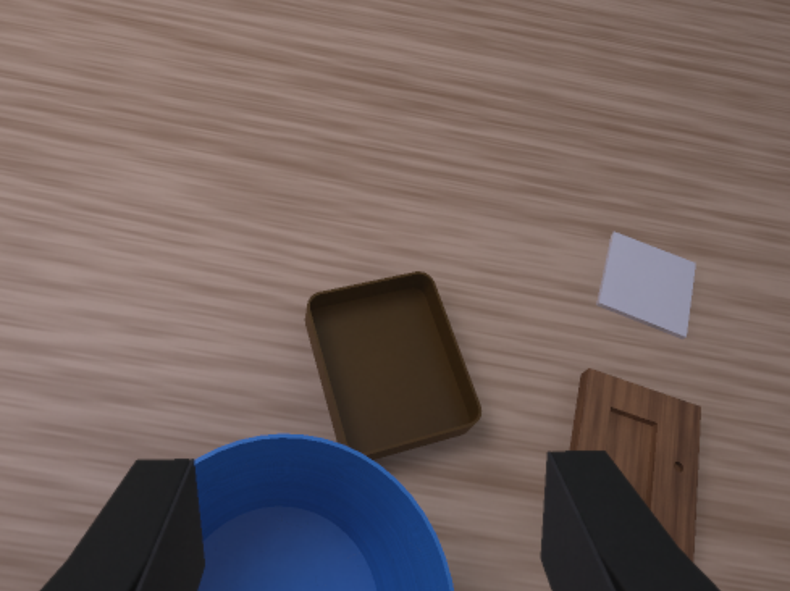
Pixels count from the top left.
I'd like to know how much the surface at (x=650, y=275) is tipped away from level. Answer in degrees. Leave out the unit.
0
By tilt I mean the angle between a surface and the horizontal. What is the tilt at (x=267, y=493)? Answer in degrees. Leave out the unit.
74
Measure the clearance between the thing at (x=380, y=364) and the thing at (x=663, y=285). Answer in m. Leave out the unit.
0.12
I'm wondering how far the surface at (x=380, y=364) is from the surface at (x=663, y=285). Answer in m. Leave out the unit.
0.23
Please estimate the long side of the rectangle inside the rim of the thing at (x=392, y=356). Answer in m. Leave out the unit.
0.11
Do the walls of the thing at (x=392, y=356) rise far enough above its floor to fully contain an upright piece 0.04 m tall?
Nope
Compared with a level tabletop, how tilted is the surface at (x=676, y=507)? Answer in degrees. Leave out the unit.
0
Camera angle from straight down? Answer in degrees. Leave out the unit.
27
